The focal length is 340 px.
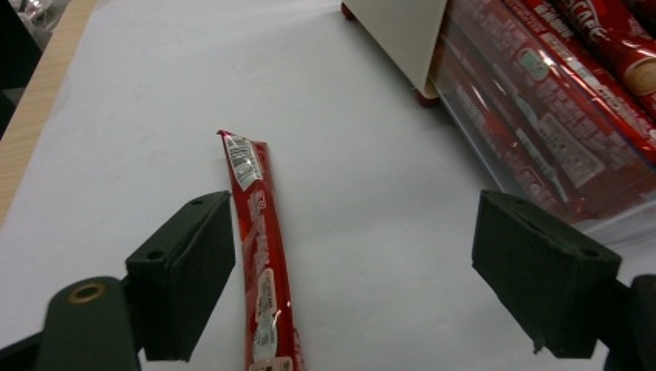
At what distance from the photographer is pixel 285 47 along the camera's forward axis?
0.251 meters

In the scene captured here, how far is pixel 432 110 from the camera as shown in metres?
0.201

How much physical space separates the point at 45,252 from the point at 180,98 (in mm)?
113

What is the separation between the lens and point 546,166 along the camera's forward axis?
122 millimetres

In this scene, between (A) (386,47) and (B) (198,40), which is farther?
(B) (198,40)

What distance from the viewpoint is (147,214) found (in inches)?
6.25

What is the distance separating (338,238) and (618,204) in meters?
0.098

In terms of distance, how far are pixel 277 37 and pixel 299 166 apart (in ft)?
0.449

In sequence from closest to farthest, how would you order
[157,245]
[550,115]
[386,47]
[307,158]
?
[157,245] → [550,115] → [307,158] → [386,47]

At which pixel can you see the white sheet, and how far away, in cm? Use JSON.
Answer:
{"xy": [140, 116], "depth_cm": 20.5}

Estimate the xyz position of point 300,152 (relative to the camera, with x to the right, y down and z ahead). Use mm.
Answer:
(-15, -18, 181)

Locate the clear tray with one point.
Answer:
(618,224)

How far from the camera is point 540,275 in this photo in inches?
2.83

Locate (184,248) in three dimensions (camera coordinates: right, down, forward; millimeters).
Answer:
(-30, 13, 71)

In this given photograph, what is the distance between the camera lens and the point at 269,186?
0.506 ft

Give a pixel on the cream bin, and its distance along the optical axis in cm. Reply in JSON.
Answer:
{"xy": [403, 30], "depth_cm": 18.2}

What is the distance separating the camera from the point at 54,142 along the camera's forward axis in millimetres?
192

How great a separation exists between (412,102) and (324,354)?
150mm

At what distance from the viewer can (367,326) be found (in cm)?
12.4

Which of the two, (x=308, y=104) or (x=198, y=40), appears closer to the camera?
(x=308, y=104)
